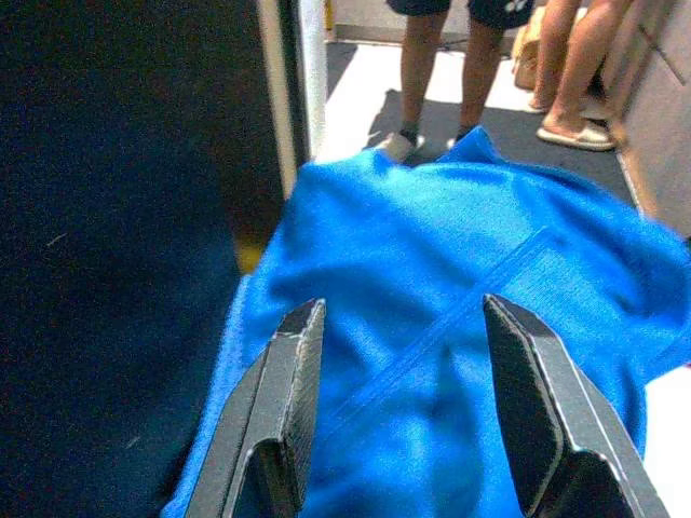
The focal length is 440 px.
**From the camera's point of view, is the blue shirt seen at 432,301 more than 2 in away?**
yes

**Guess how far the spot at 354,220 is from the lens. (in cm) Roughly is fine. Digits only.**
17

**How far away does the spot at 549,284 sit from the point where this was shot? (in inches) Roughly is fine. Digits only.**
5

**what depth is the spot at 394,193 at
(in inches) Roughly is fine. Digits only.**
7

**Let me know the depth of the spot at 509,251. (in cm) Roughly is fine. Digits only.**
14

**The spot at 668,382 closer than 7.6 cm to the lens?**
no

